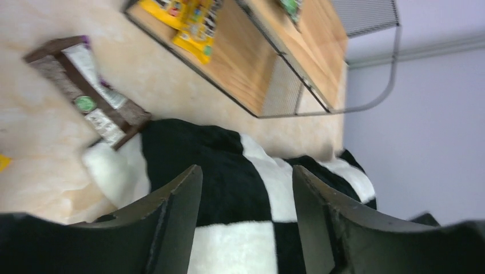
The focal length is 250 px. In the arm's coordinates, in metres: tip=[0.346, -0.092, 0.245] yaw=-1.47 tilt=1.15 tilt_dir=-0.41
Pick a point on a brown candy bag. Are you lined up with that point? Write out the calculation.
Brown candy bag: pixel (63, 59)
Going straight down, the gripper lands at: (115, 159)
Gap right in the image: about -0.056 m
Gap up in the image: about 0.104 m
Image right, in the arm's axes = (cos(yaw), sin(yaw)) = (cos(-1.47), sin(-1.47)) = (0.101, -0.995)
Image up, in the arm's axes = (-sin(yaw), cos(yaw)) = (0.995, 0.101)
Move = gap right * image right + gap up * image up = -0.056 * (0.101, -0.995) + 0.104 * (0.995, 0.101) = (0.098, 0.066) m
Goal = tip + move = (0.346, -0.092) + (0.098, 0.066) = (0.444, -0.026) m
Distance to move = sqrt(0.098^2 + 0.066^2) = 0.118 m
Lined up (within 0.02 m)? 0.118 >= 0.02, so no
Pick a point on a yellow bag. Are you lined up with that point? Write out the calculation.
Yellow bag: pixel (164, 13)
Going straight down, the gripper lands at: (115, 159)
Gap right in the image: about 0.050 m
Gap up in the image: about 0.193 m
Image right, in the arm's axes = (cos(yaw), sin(yaw)) = (cos(-1.47), sin(-1.47)) = (0.101, -0.995)
Image up, in the arm's axes = (-sin(yaw), cos(yaw)) = (0.995, 0.101)
Move = gap right * image right + gap up * image up = 0.050 * (0.101, -0.995) + 0.193 * (0.995, 0.101) = (0.197, -0.030) m
Goal = tip + move = (0.346, -0.092) + (0.197, -0.030) = (0.543, -0.122) m
Distance to move = sqrt(0.197^2 + (-0.030)^2) = 0.199 m
Lined up (within 0.02 m)? 0.199 >= 0.02, so no
